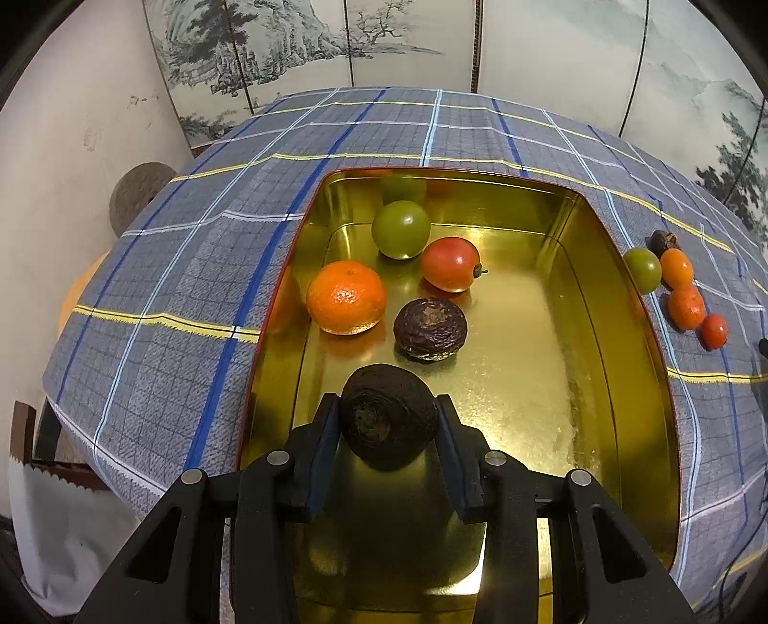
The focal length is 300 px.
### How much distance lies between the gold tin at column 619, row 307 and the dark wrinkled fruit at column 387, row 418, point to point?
0.142 m

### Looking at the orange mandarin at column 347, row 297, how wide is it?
0.040 m

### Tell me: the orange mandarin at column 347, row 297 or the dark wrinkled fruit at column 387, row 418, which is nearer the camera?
The dark wrinkled fruit

